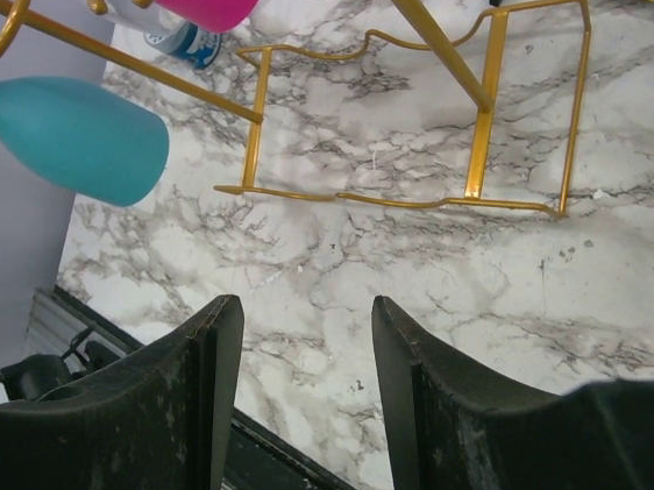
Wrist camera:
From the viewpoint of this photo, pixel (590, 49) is 350 mm away.
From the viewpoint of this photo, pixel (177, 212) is 601 mm away.
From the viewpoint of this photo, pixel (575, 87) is 352 mm away.
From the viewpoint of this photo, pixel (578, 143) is 349 mm away.
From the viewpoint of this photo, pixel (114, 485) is 61 mm away.
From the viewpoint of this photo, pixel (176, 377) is 84 mm away.
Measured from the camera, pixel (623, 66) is 337 mm away.
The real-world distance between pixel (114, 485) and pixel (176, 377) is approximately 25 mm.
